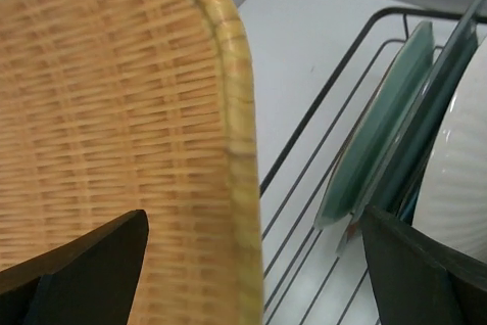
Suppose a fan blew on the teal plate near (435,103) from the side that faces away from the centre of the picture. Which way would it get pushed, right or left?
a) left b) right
a
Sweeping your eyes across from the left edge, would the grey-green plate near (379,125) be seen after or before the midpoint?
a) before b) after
b
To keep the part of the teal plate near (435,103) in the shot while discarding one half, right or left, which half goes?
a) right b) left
b
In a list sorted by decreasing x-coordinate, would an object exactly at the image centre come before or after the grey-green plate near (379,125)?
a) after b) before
a
